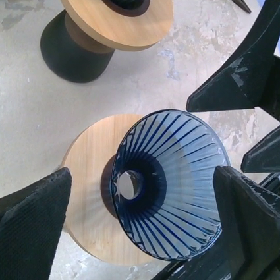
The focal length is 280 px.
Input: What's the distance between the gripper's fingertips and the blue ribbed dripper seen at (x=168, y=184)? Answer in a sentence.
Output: It measures 8.9 cm.
